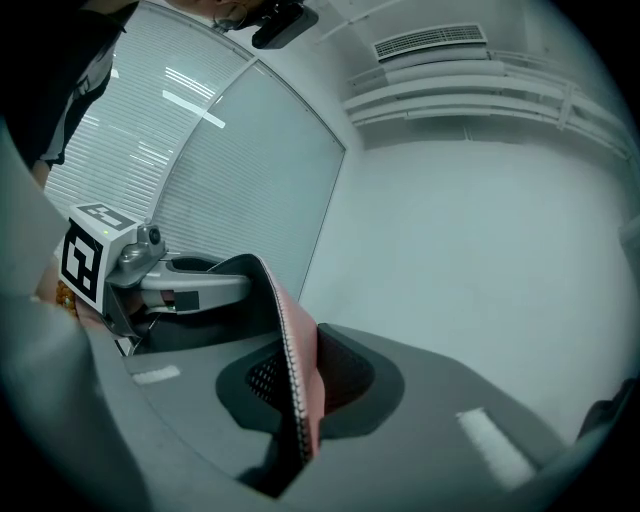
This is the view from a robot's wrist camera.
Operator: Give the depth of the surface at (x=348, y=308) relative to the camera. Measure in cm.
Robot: 114.2 cm
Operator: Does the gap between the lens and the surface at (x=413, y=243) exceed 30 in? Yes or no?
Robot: yes
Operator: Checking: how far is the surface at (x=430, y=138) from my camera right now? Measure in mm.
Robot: 1020 mm
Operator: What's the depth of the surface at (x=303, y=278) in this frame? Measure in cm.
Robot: 117.1 cm
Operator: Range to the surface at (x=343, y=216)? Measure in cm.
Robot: 135.1 cm
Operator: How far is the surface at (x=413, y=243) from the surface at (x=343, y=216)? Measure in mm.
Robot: 644 mm
